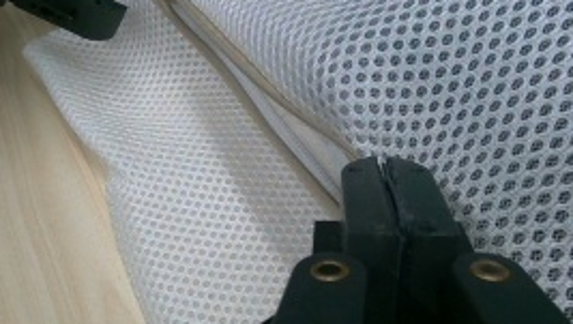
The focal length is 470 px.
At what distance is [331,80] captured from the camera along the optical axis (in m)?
0.159

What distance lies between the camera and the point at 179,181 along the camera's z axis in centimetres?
20.8

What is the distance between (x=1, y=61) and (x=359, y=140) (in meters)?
0.218

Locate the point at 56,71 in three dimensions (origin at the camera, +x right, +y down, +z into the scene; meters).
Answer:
(-0.117, -0.046, 0.255)

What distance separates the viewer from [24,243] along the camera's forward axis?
216 mm

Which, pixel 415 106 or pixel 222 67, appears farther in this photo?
pixel 222 67

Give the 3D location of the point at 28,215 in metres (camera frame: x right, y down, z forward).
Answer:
(-0.114, 0.024, 0.222)

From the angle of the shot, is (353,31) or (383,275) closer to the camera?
(383,275)

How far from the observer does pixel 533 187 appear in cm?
12.0

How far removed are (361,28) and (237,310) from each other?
0.113 m

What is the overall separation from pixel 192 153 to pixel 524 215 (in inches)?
5.55

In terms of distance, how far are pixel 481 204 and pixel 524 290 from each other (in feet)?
0.223

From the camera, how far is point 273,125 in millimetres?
197

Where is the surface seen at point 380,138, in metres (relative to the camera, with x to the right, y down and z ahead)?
(0.031, -0.008, 0.149)

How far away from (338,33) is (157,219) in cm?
10.8

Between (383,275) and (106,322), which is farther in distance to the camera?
(106,322)

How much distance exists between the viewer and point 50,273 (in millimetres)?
206

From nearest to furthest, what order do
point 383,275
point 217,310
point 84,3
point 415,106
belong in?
point 383,275 < point 415,106 < point 217,310 < point 84,3

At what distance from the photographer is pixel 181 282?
18.8cm

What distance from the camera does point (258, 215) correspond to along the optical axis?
7.41 inches

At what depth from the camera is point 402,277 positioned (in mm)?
81

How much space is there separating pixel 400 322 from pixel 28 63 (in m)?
0.254

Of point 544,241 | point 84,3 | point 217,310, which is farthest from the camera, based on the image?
point 84,3
